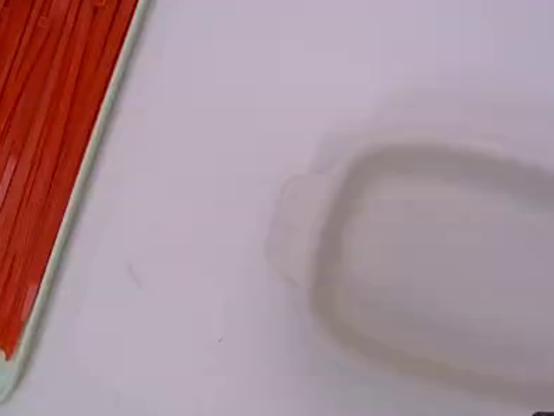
The depth of the pale box at (482, 270) is 13.3 inches.
Of the spot at (293, 76) and the spot at (316, 180), the more remote from the camera is the spot at (293, 76).
From the lens, the spot at (383, 344) is about 13.2 inches away.
Along the camera's viewing axis, the spot at (397, 286) is 13.5 inches out.
The segment joining the spot at (237, 239) and the pale box at (482, 270) has a length of 6.1 inches.
